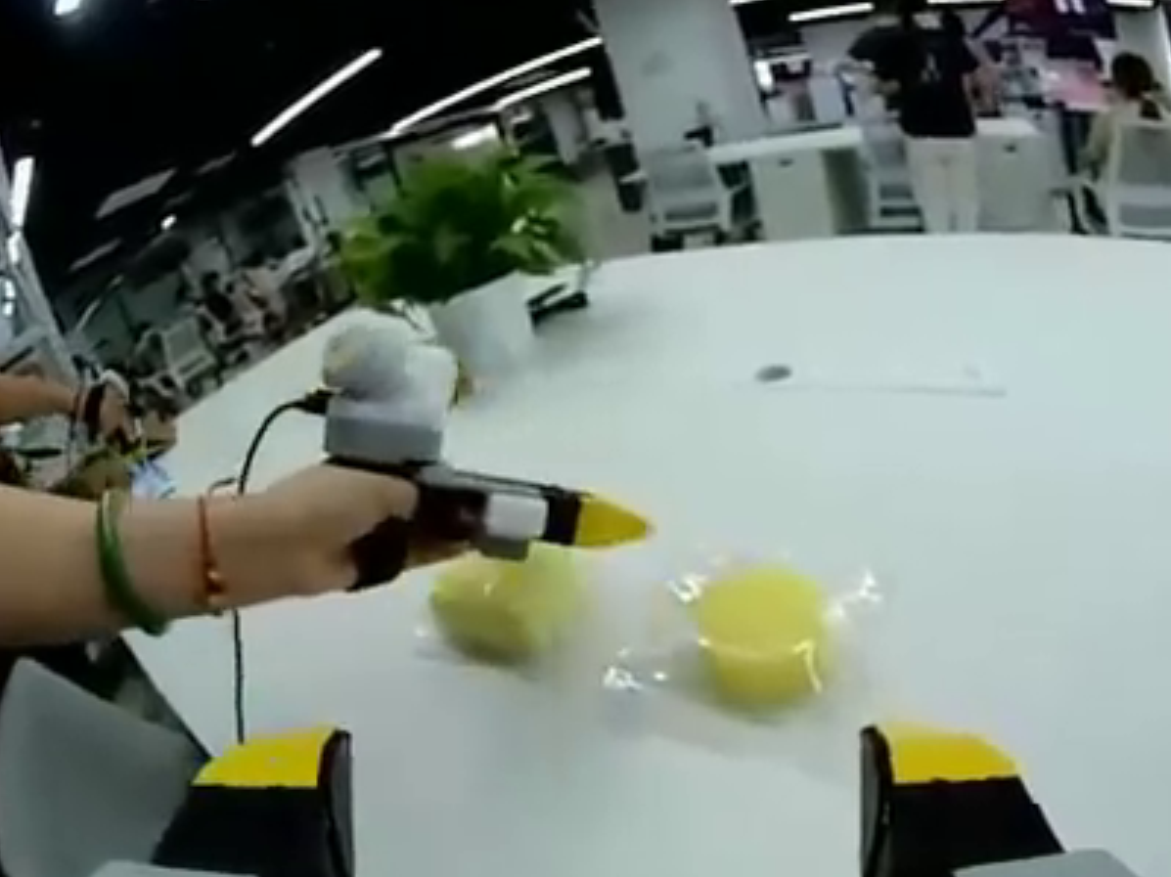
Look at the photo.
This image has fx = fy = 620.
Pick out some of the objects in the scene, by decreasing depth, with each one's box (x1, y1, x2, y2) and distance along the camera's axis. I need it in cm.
- white office chair: [158, 317, 217, 393], 429.6 cm
- white office chair: [640, 144, 737, 249], 332.0 cm
- white office chair: [860, 117, 924, 232], 264.9 cm
- green potted plant: [340, 150, 581, 378], 73.8 cm
- yellow round sponge: [431, 543, 581, 663], 37.9 cm
- yellow round sponge: [693, 566, 831, 710], 30.2 cm
- green bracelet: [94, 490, 170, 636], 25.1 cm

